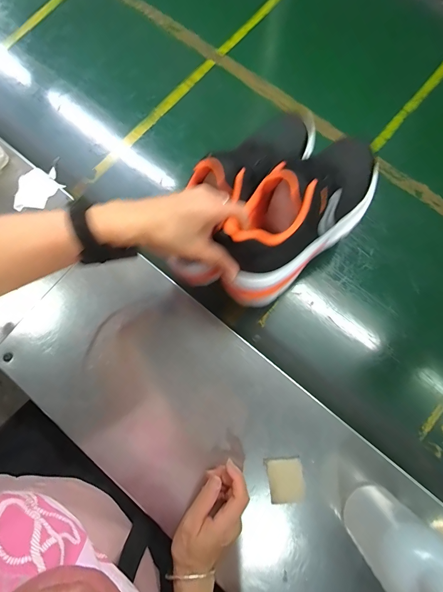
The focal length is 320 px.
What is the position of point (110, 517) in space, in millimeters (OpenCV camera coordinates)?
(-153, 303, 447)

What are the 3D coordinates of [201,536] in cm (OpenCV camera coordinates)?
(-2.3, 27.9, 37.5)

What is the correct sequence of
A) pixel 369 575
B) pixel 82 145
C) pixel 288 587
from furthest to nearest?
pixel 82 145, pixel 288 587, pixel 369 575

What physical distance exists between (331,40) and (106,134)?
1.815 feet

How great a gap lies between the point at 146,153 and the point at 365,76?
52.7 centimetres

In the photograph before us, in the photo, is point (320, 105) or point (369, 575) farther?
point (320, 105)

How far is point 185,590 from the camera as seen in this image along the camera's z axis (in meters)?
0.377

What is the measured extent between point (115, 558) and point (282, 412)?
0.276 m

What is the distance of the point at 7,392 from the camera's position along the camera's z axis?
1259 millimetres

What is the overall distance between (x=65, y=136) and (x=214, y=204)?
0.445 m

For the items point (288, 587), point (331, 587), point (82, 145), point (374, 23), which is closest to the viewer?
point (331, 587)

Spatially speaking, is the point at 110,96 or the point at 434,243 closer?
the point at 434,243

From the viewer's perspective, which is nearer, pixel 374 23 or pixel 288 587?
pixel 288 587

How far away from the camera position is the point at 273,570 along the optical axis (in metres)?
0.560

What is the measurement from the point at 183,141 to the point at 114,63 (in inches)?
9.77

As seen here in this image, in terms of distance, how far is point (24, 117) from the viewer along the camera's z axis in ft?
2.116

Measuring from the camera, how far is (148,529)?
18.41 inches

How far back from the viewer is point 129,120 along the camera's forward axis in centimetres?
62.5

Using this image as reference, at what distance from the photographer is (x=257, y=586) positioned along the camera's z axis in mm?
580

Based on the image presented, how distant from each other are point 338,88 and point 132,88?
1.528 ft

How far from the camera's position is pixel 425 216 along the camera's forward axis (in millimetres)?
552

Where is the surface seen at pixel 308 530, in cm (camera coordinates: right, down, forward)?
(13.9, 37.0, 50.7)

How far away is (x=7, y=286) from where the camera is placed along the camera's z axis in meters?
0.329
